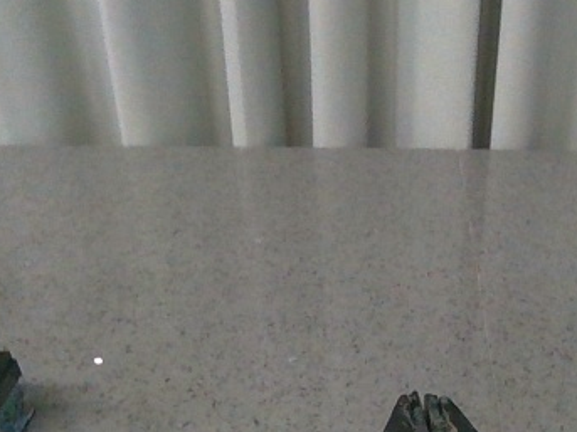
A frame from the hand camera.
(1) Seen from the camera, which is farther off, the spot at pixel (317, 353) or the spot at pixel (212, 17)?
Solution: The spot at pixel (212, 17)
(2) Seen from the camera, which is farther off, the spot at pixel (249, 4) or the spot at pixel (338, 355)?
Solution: The spot at pixel (249, 4)
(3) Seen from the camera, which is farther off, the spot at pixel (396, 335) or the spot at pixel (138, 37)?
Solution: The spot at pixel (138, 37)
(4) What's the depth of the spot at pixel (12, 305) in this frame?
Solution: ~432 millimetres
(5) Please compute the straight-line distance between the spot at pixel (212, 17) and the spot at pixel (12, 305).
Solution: ~361 millimetres
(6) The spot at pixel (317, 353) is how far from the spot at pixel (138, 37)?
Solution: ~417 millimetres
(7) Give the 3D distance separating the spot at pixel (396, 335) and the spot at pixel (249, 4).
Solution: ~383 millimetres
